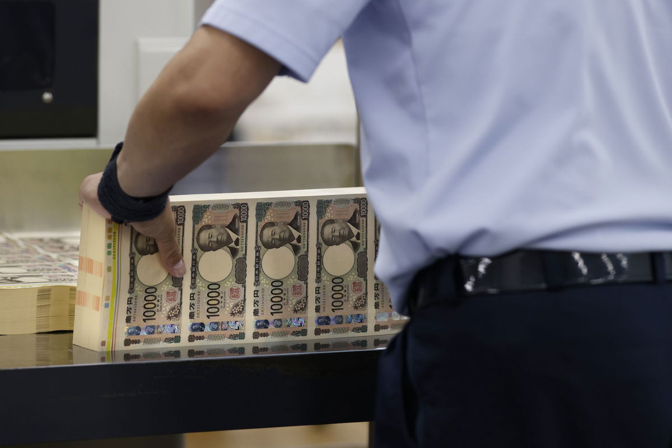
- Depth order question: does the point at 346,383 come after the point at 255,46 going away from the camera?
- yes
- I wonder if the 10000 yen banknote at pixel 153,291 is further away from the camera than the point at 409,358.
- yes
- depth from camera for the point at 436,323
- The point at 436,323 has a depth from the camera of 40.8 inches.
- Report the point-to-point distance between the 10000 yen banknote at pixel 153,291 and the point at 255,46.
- The real-world distance between the 10000 yen banknote at pixel 153,291 and the point at 255,46 is approximately 15.0 inches.
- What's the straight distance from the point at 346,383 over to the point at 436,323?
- A straight line from the point at 346,383 to the point at 436,323 would be 9.8 inches long.
